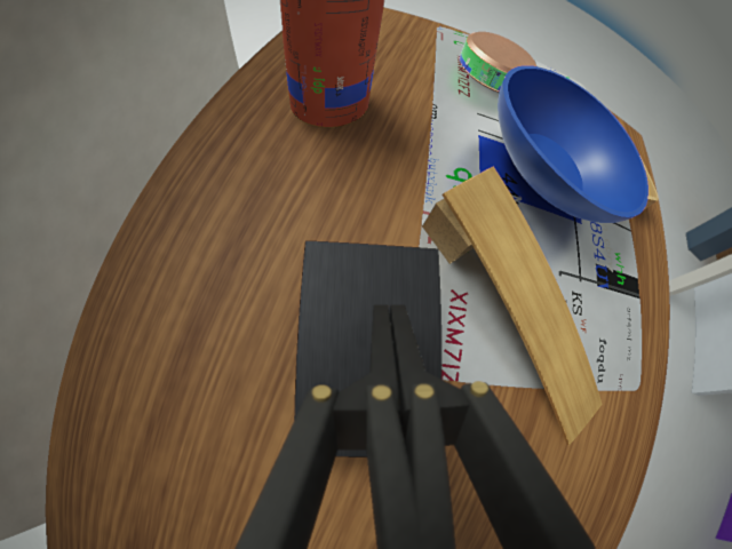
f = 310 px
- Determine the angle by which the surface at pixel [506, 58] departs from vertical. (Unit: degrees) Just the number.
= 90
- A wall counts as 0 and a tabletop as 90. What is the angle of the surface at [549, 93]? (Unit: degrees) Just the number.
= 25
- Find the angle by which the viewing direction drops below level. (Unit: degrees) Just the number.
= 72
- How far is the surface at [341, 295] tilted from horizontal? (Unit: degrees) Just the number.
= 0
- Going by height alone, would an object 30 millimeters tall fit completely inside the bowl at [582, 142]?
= yes
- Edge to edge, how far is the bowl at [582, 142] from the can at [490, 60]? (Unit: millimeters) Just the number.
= 26
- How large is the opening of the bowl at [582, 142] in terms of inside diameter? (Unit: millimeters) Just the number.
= 146
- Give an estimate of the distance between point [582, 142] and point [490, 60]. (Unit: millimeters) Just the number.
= 122
